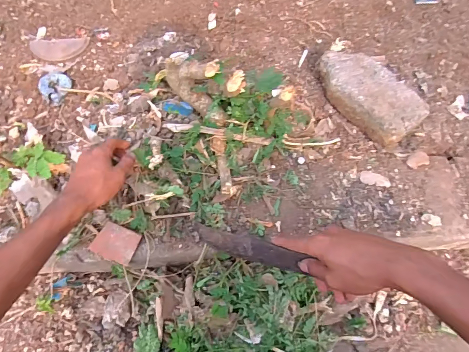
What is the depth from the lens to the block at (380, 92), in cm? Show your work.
Edge pixels: (321, 55), (411, 131)
Actual size across the view ~ 22.0 cm
Size in pixels = sqrt((411 - 321)**2 + (131 - 55)**2) = 118 px
Focal length ~ 350 px
Depth = focal length * actual size / size in pixels = 350 * 22.0 / 118 = 65.3 cm
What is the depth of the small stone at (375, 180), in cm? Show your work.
Edge pixels: (359, 175), (390, 183)
Actual size across the view ~ 5.6 cm
Size in pixels = sqrt((390 - 359)**2 + (183 - 175)**2) = 32 px
Depth = focal length * actual size / size in pixels = 350 * 5.6 / 32 = 61.2 cm
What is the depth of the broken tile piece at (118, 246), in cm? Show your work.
Edge pixels: (97, 234), (134, 253)
Actual size across the view ~ 6.4 cm
Size in pixels = sqrt((134 - 97)**2 + (253 - 234)**2) = 42 px
Depth = focal length * actual size / size in pixels = 350 * 6.4 / 42 = 53.3 cm
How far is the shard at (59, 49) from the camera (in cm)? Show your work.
Edge pixels: (29, 46), (89, 43)
Actual size across the view ~ 12.4 cm
Size in pixels = sqrt((89 - 29)**2 + (46 - 43)**2) = 60 px
Depth = focal length * actual size / size in pixels = 350 * 12.4 / 60 = 72.3 cm
